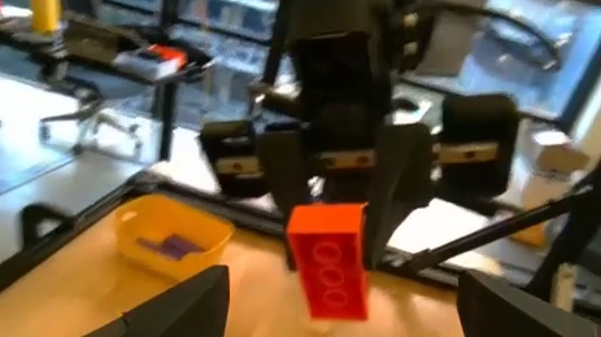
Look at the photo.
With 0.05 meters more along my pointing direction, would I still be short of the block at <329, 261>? Yep
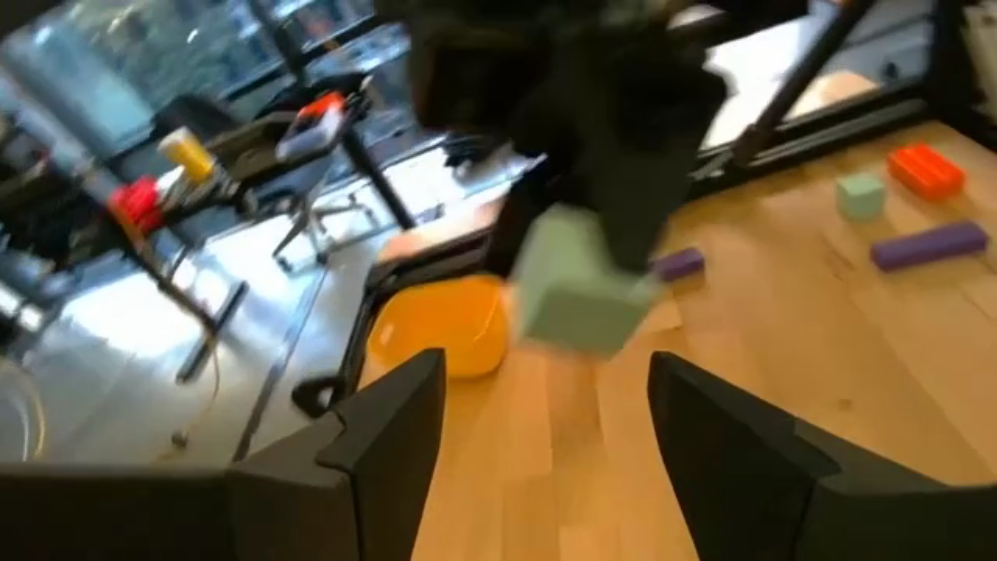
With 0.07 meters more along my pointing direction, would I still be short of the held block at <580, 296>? Nope
